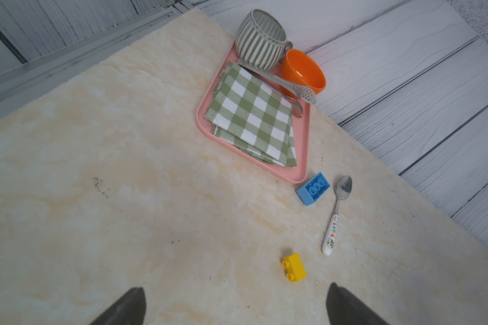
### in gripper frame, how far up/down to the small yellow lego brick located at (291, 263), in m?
down: 0.123 m

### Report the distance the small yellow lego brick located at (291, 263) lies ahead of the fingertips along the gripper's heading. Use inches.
5.0 in

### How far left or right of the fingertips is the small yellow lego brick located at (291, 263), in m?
right: 0.081 m

